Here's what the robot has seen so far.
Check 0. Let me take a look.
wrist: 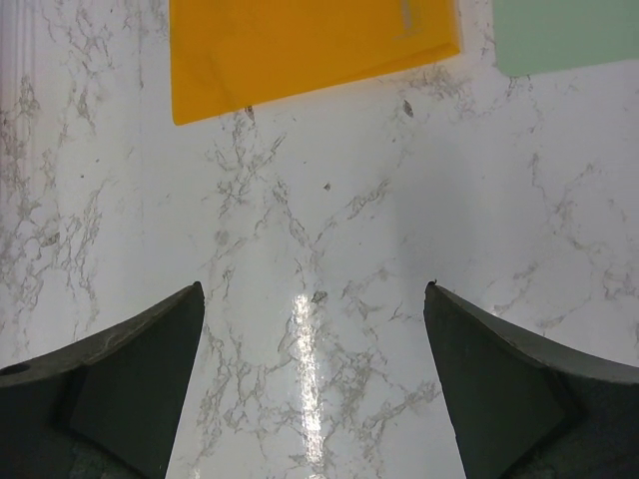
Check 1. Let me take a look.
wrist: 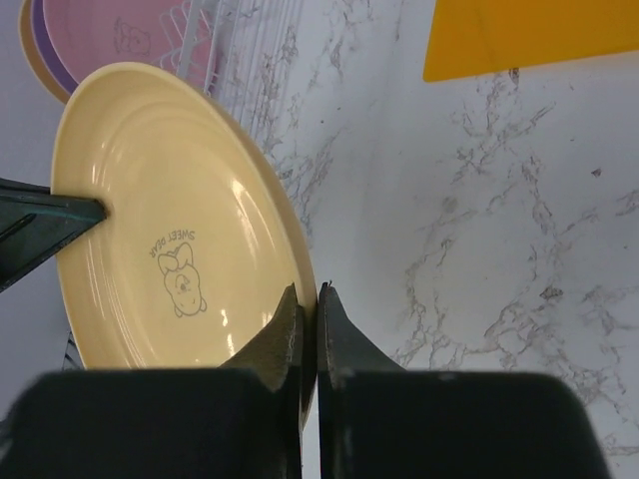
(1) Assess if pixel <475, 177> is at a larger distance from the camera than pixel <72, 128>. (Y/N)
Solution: Y
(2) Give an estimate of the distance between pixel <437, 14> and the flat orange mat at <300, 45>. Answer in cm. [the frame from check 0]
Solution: 10.7
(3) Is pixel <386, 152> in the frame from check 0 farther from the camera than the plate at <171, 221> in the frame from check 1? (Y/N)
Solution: Y
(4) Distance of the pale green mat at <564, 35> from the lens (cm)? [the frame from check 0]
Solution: 25.1
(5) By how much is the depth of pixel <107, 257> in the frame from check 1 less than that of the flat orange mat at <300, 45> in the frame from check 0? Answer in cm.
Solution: 7.3
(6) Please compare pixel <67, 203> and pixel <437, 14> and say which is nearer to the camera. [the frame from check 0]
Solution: pixel <437, 14>
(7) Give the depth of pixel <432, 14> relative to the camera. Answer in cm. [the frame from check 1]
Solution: 33.9
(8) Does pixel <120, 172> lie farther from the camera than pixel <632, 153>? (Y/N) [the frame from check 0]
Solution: Y
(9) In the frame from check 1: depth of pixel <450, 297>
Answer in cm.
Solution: 29.5
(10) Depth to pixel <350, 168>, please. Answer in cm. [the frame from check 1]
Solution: 37.5
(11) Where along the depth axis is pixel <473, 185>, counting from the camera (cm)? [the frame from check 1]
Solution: 29.6
